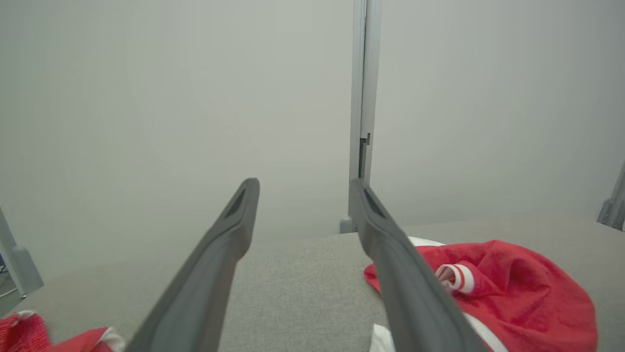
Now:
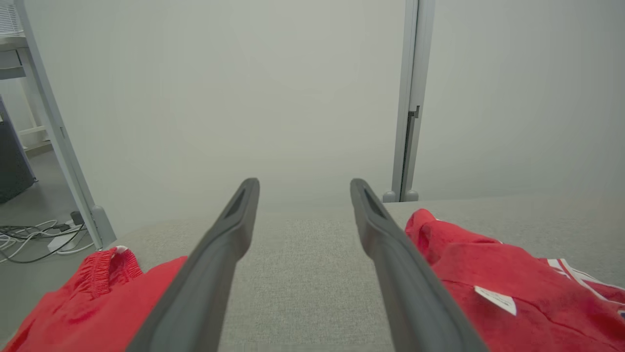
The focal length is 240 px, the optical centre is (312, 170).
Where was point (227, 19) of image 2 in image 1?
[171, 46]
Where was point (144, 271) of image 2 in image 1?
[55, 340]
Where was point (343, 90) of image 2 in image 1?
[295, 119]
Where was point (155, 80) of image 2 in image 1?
[88, 106]
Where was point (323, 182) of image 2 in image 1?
[278, 212]
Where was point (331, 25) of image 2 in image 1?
[281, 56]
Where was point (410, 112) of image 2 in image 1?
[362, 139]
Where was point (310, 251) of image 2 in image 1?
[251, 304]
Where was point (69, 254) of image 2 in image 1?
out of view
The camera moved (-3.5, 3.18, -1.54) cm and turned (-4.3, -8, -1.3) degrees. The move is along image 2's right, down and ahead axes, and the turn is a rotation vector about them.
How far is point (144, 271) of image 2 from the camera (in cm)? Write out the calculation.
Match in image 1: (55, 340)
Lens distortion: too large to triangulate
Depth by eye ≈ 32.4 cm
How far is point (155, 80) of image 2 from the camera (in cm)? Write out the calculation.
Match in image 1: (88, 106)
Lens distortion: too large to triangulate
Depth by eye ≈ 62.2 cm
